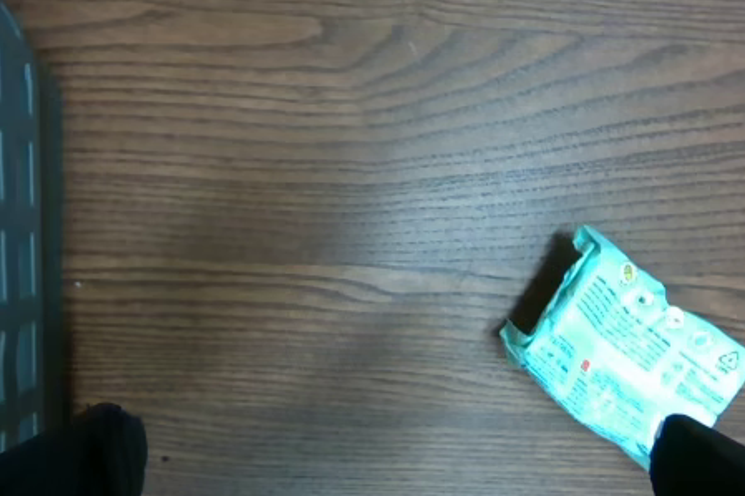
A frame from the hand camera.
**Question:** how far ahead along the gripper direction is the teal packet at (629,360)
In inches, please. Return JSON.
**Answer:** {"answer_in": 5.2}

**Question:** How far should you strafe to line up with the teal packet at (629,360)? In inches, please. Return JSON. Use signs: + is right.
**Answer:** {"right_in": 4.4}

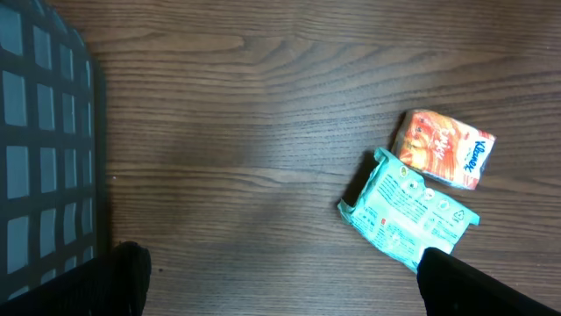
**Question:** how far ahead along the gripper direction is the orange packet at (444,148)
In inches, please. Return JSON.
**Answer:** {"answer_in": 6.2}

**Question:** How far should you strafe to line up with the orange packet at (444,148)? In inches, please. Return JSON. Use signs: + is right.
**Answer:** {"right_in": 5.7}

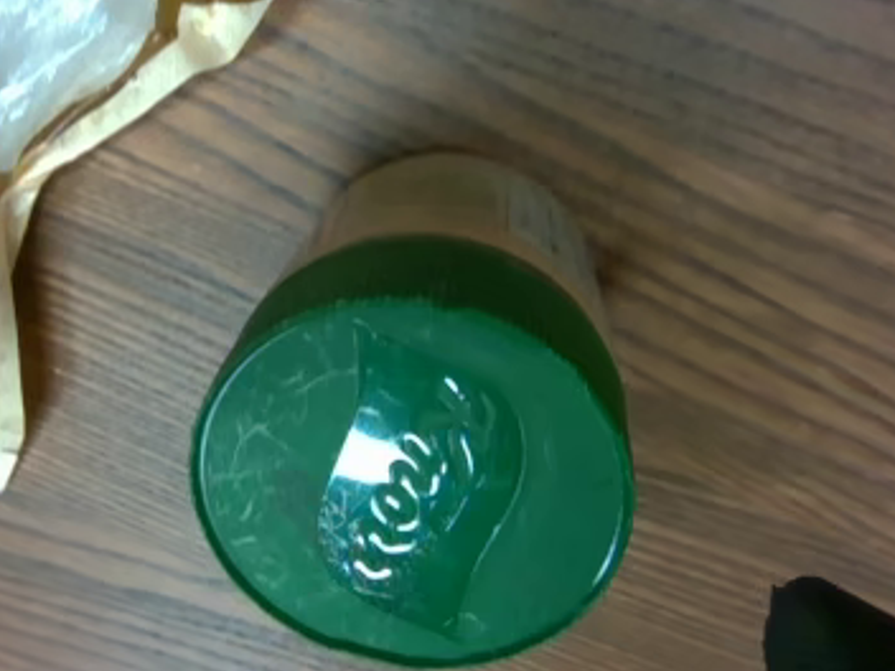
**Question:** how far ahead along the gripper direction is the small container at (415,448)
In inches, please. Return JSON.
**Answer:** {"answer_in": 1.0}

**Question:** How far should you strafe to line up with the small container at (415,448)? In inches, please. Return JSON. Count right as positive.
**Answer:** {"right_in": 0.2}

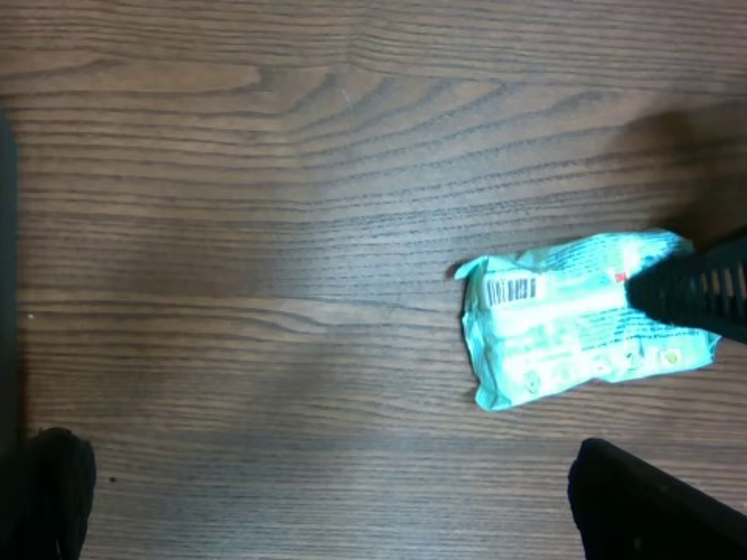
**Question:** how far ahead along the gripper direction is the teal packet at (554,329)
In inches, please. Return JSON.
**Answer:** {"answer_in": 5.6}

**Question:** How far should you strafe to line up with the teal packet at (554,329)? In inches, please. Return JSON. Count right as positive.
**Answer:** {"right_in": 4.4}

